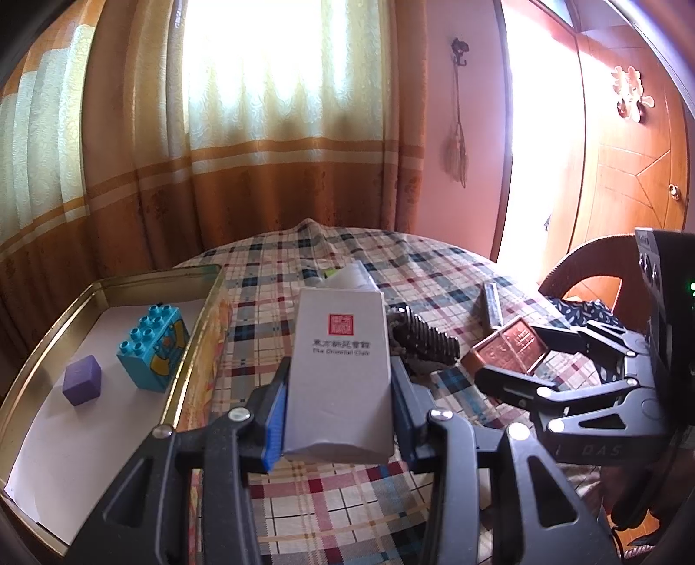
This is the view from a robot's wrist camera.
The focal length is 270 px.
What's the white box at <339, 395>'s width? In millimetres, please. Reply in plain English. A grasp on the white box at <339, 395> requires a jaw opening of about 39 mm.
